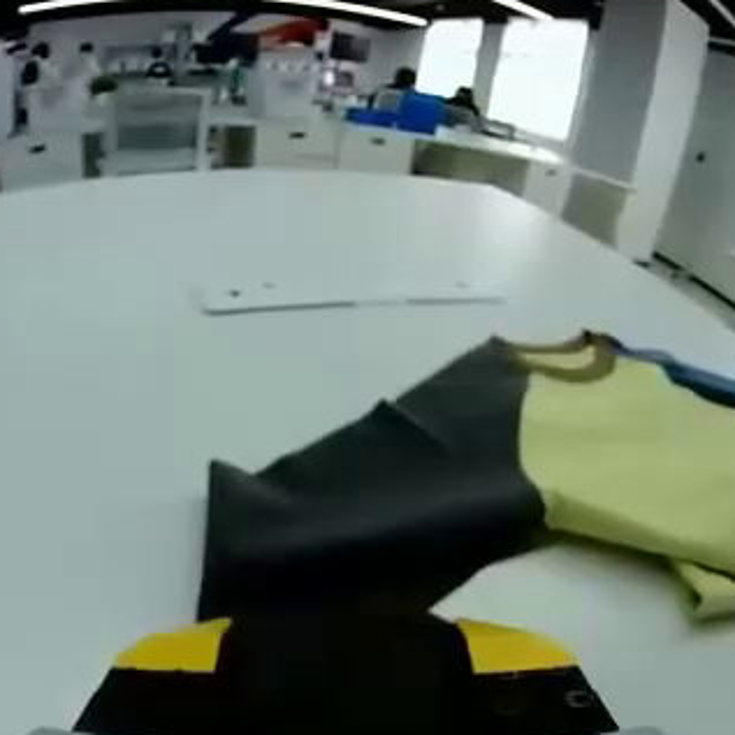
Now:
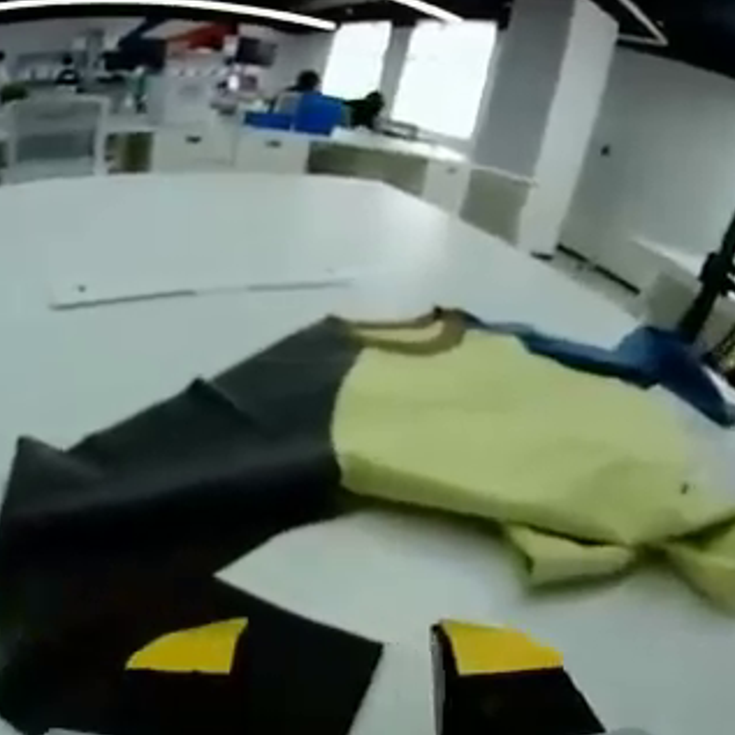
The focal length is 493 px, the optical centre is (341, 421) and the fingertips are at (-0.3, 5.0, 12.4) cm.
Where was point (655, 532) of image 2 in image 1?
out of view
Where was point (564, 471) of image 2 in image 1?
[724, 510]
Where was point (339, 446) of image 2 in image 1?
[535, 479]
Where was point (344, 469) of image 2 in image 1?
[547, 506]
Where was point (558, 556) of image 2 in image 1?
[718, 593]
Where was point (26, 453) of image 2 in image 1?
[222, 478]
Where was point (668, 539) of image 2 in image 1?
out of view
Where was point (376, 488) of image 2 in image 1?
[568, 523]
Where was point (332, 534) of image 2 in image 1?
[527, 567]
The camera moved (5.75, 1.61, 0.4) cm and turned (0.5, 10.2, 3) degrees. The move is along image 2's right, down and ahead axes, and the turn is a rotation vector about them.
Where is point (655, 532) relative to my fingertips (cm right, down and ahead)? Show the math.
In image 1: out of view, so can't triangulate
Depth by eye ≈ 22.0 cm
Right of the camera ≈ 16.7 cm
Down from the camera ≈ 5.9 cm
Offset = (right, down, depth) - fingertips = (16.7, 5.9, 22.0) - (-0.3, 5.0, 12.4) = (17.0, 0.9, 9.6) cm
Would closing now pinch that exact spot? no
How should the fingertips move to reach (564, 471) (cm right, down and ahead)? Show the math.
In image 1: (724, 510)
Lens distortion: too large to triangulate
Depth by eye ≈ 26.2 cm
Right of the camera ≈ 12.8 cm
Down from the camera ≈ 2.9 cm
Offset = (right, down, depth) - fingertips = (12.8, 2.9, 26.2) - (-0.3, 5.0, 12.4) = (13.1, -2.1, 13.8) cm
Would closing now pinch that exact spot? no
